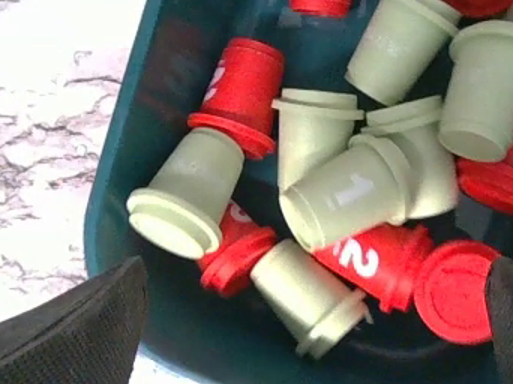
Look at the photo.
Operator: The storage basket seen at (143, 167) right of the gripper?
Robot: No.
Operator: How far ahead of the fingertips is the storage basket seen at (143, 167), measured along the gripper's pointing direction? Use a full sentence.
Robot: Depth-wise, along the approach, the storage basket seen at (143, 167) lies in front of the fingers by 2.8 inches.
